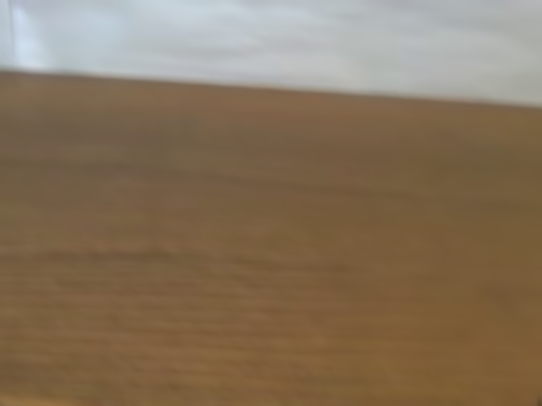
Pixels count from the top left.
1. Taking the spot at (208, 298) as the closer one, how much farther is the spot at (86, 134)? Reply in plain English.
From the camera, the spot at (86, 134) is more distant than the spot at (208, 298) by 153 millimeters.
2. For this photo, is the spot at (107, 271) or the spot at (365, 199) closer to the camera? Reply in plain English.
From the camera's viewpoint, the closer of the spot at (107, 271) and the spot at (365, 199) is the spot at (107, 271).
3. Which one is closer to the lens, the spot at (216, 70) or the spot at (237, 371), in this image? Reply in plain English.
Of the spot at (216, 70) and the spot at (237, 371), the one in front from the camera's view is the spot at (237, 371).
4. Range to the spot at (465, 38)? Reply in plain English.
Along the camera's viewing axis, the spot at (465, 38) is 618 millimeters out.
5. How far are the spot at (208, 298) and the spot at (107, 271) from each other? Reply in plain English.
From the spot at (208, 298) to the spot at (107, 271) it is 63 millimeters.
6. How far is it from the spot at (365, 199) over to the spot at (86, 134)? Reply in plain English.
From the spot at (365, 199) to the spot at (86, 134) it is 222 millimeters.
